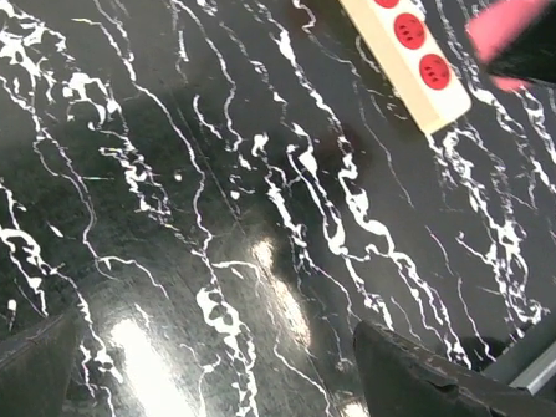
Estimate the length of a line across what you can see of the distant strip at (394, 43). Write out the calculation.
True size ≈ 5.5 cm
Endpoints: (375, 57), (426, 22)
Size in the image = √((426 − 375)² + (57 − 22)²) = 62 px
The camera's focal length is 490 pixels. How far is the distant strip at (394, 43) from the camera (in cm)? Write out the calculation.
Distance from the camera = focal length × true size / size in the image = 490 × 5.5 / 62 = 43.5 cm
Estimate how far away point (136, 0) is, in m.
0.39
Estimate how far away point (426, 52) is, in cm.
45.6
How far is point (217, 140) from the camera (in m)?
0.40
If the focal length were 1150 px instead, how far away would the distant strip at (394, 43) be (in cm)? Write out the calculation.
Distance from the camera = focal length × true size / size in the image = 1150 × 5.5 / 62 = 102.0 cm
